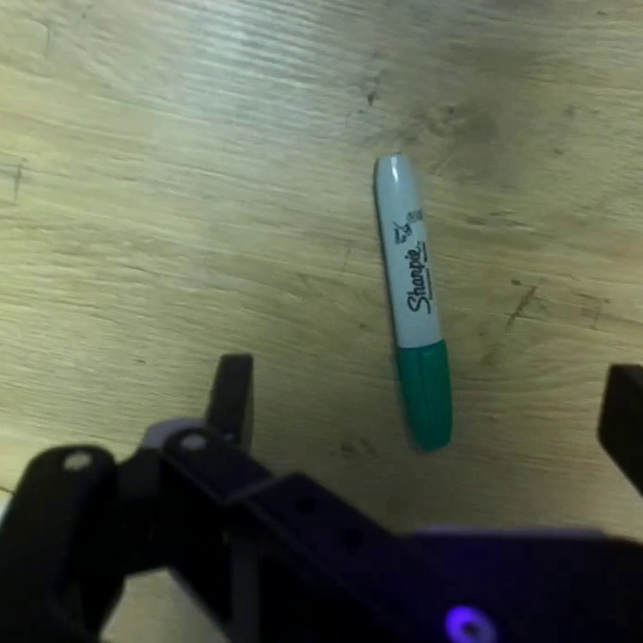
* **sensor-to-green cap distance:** 0.298 m
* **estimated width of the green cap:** 0.022 m
